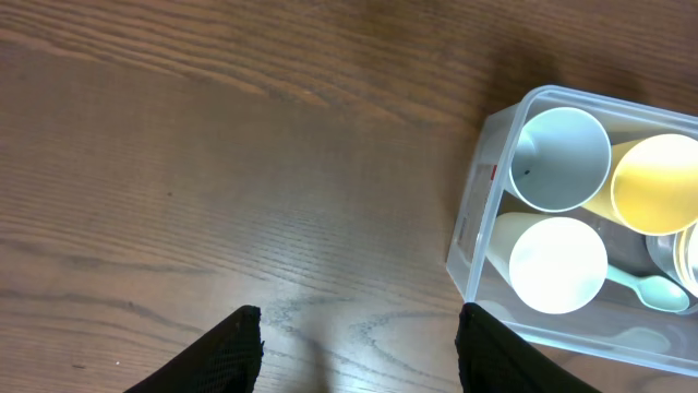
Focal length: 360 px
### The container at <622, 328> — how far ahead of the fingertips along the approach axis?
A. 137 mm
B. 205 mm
B

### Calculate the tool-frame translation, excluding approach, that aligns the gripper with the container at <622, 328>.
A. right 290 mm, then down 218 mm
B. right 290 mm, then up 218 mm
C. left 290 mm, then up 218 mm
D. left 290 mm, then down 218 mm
A

